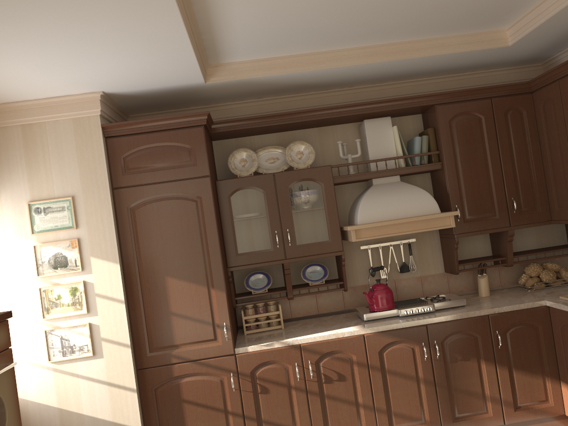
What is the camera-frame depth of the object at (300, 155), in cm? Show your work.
Edges: (285, 155), (315, 155)
Actual span parallel to the image plane ≈ 21.3 cm
Span in pixels = 315 − 285 = 30 px
Focal length ≈ 490 px
Distance = focal length × actual span / span in pixels = 490 × 21.3 / 30 = 347.9 cm
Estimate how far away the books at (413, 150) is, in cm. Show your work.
Edges: (414, 137), (414, 164)
Actual span parallel to the image plane ≈ 20.4 cm
Span in pixels = 164 − 137 = 27 px
Distance = focal length × actual span / span in pixels = 490 × 20.4 / 27 = 370.2 cm
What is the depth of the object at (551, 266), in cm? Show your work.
Edges: (542, 264), (559, 269)
Actual span parallel to the image plane ≈ 13.3 cm
Span in pixels = √((559 − 542)² + (269 − 264)²) = 18 px
Distance = focal length × actual span / span in pixels = 490 × 13.3 / 18 = 362.1 cm
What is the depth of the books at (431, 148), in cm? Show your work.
Edges: (426, 129), (432, 163)
Actual span parallel to the image plane ≈ 25.4 cm
Span in pixels = √((432 − 426)² + (163 − 129)²) = 35 px
Distance = focal length × actual span / span in pixels = 490 × 25.4 / 35 = 355.6 cm
